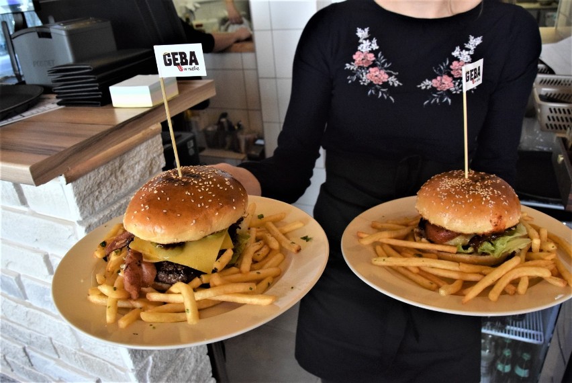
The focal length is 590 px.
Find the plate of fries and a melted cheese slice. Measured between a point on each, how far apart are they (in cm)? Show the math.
Plate of fries: pixel (195, 298), depth ≈ 59.3 cm
Melted cheese slice: pixel (186, 251), depth ≈ 62.9 cm
Gap in the image plane ≈ 4.6 cm
Depth gap = 62.9 − 59.3 = 3.6 cm
Distance = √(gap in the image plane² + depth gap²) = √(4.6² + 3.6²) = 5.8 cm
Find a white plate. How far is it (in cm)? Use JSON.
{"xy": [211, 318], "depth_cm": 58.9}
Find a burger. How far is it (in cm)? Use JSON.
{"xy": [180, 226], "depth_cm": 61.3}
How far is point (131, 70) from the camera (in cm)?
85.0
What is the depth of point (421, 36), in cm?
89.5
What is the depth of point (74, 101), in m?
0.81
